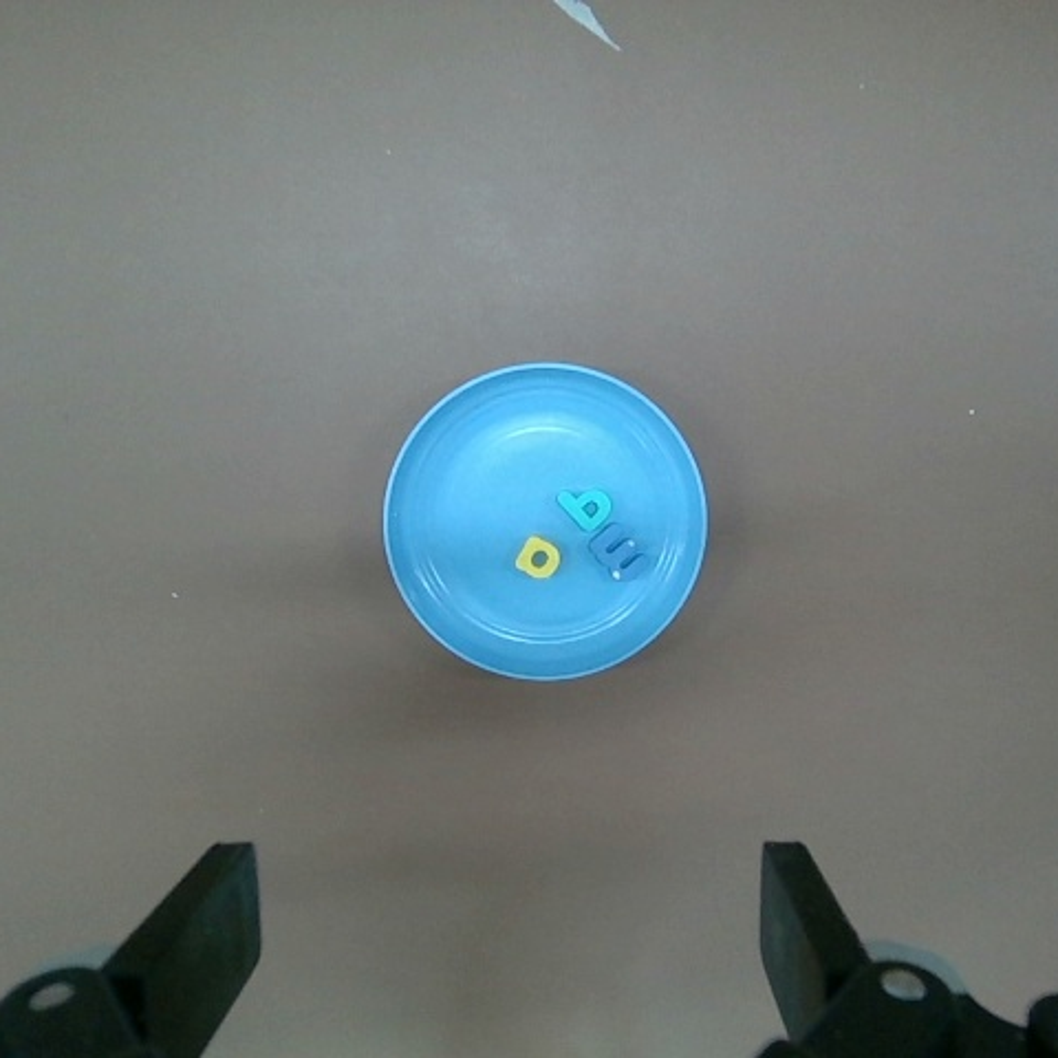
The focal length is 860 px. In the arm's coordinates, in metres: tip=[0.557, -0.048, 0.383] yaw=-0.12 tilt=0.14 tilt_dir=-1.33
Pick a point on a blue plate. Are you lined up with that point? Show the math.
Blue plate: pixel (547, 501)
Going straight down, the gripper lands at: (518, 503)
Offset right in the image: about 0.018 m
Offset up in the image: about 0.001 m
Image right, in the arm's axes = (cos(yaw), sin(yaw)) = (cos(-0.12), sin(-0.12)) = (0.993, -0.120)
Image up, in the arm's axes = (-sin(yaw), cos(yaw)) = (0.120, 0.993)
Move = offset right * image right + offset up * image up = 0.018 * (0.993, -0.120) + 0.001 * (0.120, 0.993) = (0.018, -0.001) m
New position = tip + move = (0.557, -0.048) + (0.018, -0.001) = (0.575, -0.049) m
Length of the move = sqrt(0.018^2 + (-0.001)^2) = 0.018 m
Lined up (within 0.02 m)? 0.018 < 0.02, so yes
